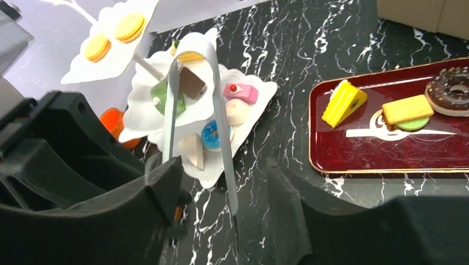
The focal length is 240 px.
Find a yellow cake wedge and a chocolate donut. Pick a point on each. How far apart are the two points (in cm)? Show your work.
Yellow cake wedge: pixel (343, 102), depth ≈ 37.9 cm
Chocolate donut: pixel (449, 94), depth ≈ 31.5 cm
Offset across the image ≈ 11.3 cm
Depth offset = 37.9 - 31.5 = 6.4 cm
Total distance = √(offset across the image² + depth offset²) = √(11.3² + 6.4²) = 13.0 cm
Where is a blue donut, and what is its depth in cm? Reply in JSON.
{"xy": [212, 135], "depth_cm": 48.1}
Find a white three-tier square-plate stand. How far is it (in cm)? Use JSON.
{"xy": [141, 113], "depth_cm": 43.7}
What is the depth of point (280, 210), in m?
0.11
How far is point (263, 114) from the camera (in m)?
0.48
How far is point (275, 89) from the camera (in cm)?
46.3
